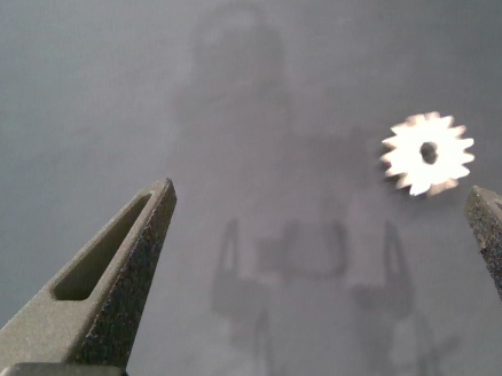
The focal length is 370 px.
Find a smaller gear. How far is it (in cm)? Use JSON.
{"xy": [425, 158], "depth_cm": 23.5}
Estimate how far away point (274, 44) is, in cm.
26.9
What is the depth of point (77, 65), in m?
0.27
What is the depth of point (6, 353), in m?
0.07
